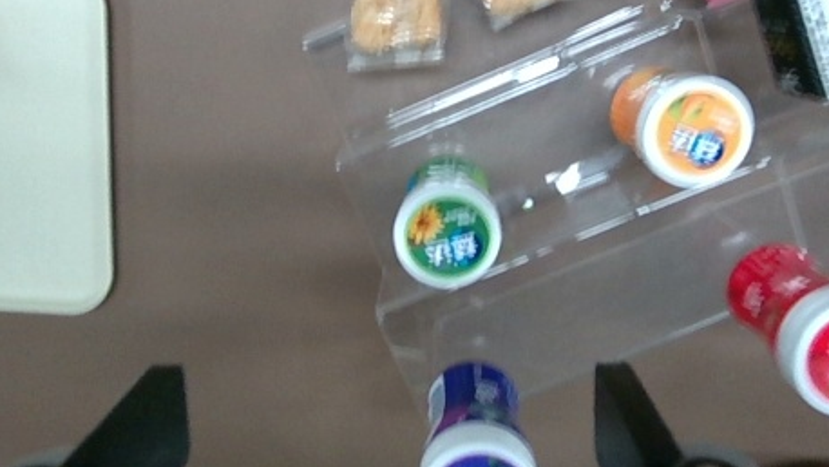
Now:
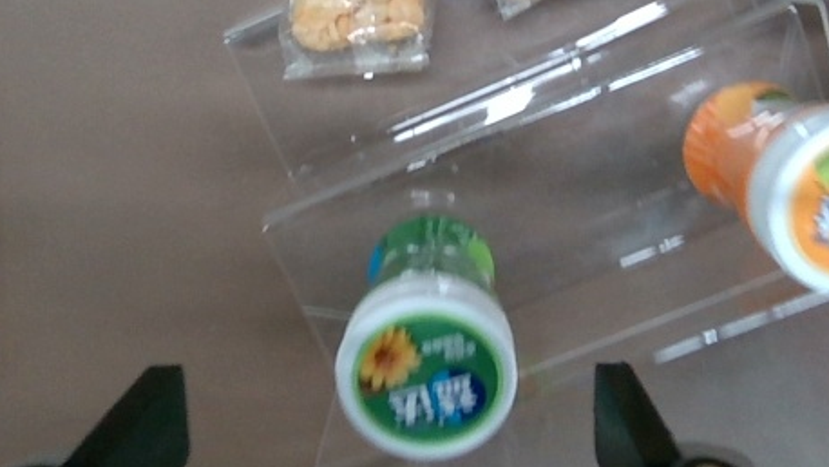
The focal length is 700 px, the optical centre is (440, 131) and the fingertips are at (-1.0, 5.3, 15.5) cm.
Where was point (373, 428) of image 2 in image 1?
[416, 267]
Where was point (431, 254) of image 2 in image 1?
[449, 170]
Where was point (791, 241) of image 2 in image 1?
[658, 154]
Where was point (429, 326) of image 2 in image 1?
[449, 204]
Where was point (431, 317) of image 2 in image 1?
[449, 198]
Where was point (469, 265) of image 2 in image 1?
[473, 178]
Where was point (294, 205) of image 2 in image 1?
[356, 152]
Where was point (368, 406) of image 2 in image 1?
[413, 253]
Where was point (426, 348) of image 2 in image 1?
[447, 217]
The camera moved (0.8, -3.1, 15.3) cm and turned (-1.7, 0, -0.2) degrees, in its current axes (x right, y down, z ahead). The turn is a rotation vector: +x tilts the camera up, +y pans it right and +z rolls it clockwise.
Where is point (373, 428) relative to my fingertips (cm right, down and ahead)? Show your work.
Match in image 1: (416, 267)
Lens distortion: small
Corrected for the turn = (416, 267) rotated by (1.7, 0, 0.2) degrees = (416, 245)
Parallax in y = 245 - 428 = -183 px
Pixels from centre = 245 - 131 = 114 px
Depth = (focal length · move down - pixels from centre · move ahead) / parallax = (700 · (-3.1) - 114 · 15.3) / (-183) = (-2170 - 1744.2) / (-183) = -3914.2 / (-183) = 21.4 cm
Right of the camera = (x - centre x) · depth / focal length = (373 - 440) · 21.4 / 700 = -2.0 cm
Down from the camera = (y - centre y) · depth / focal length = (428 - 131) · 21.4 / 700 = 9.1 cm
Offset = (right, down, depth) - fingertips = (-2.0, 9.1, 21.4) - (-1.0, 5.3, 15.5) = (-1.0, 3.8, 5.9) cm
Is that point where the fingertips would close? no
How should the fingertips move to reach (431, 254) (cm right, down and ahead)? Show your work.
Match in image 1: (449, 170)
Lens distortion: small
Corrected for the turn = (449, 170) rotated by (1.7, 0, 0.2) degrees = (449, 149)
Parallax in y = 149 - 254 = -105 px
Pixels from centre = 149 - 131 = 18 px
Depth = (focal length · move down - pixels from centre · move ahead) / parallax = (700 · (-3.1) - 18 · 15.3) / (-105) = (-2170 - 275.4) / (-105) = -2445.4 / (-105) = 23.3 cm
Right of the camera = (x - centre x) · depth / focal length = (431 - 440) · 23.3 / 700 = -0.3 cm
Down from the camera = (y - centre y) · depth / focal length = (254 - 131) · 23.3 / 700 = 4.1 cm
Offset = (right, down, depth) - fingertips = (-0.3, 4.1, 23.3) - (-1.0, 5.3, 15.5) = (0.7, -1.2, 7.8) cm
Is that point where the fingertips would close? no
